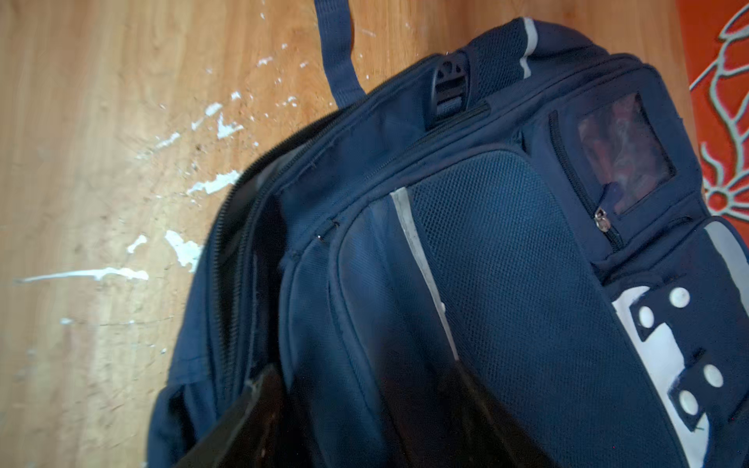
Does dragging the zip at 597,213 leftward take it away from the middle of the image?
no

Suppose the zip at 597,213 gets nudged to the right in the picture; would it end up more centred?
no

